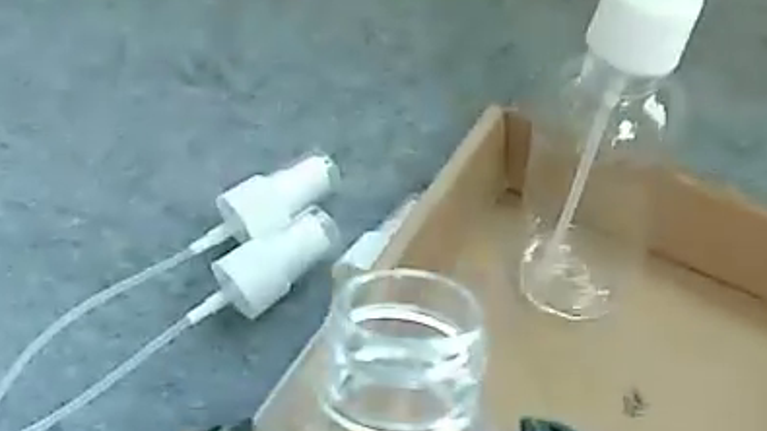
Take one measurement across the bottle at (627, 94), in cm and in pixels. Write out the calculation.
Actual size ≈ 3.2 cm
Edge pixels: (558, 76), (676, 107)
Apparent size = sqrt((676 - 558)^2 + (107 - 76)^2) = 122 px
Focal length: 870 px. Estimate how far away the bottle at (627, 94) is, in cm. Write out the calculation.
Distance from the camera = focal length * actual size / apparent size = 870 * 3.2 / 122 = 22.8 cm
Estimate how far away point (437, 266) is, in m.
0.295
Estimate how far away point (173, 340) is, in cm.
29.3
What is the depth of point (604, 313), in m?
0.293
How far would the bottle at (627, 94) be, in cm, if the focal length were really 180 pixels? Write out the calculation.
Distance from the camera = focal length * actual size / apparent size = 180 * 3.2 / 122 = 4.7 cm
